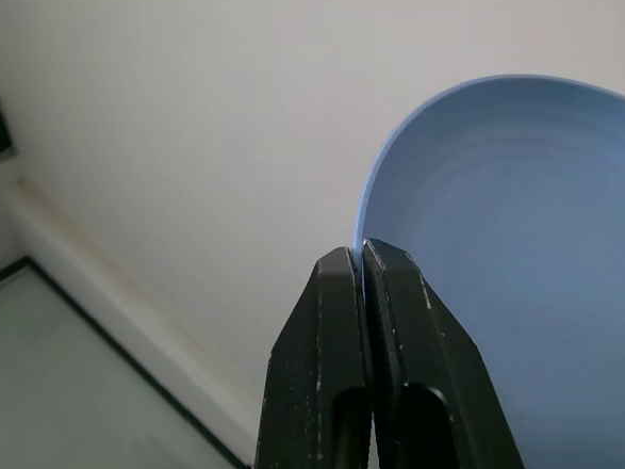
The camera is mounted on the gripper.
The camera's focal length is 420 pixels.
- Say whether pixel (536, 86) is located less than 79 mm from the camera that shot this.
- No
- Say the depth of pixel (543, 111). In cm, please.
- Somewhere near 15.1 cm.
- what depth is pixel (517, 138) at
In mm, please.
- Somewhere near 150 mm.
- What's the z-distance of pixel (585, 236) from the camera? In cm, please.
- About 15.1 cm from the camera.
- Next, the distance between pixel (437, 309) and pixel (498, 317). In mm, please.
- Estimated: 75 mm.
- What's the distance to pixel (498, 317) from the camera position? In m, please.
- Pixel (498, 317) sits about 0.134 m away.
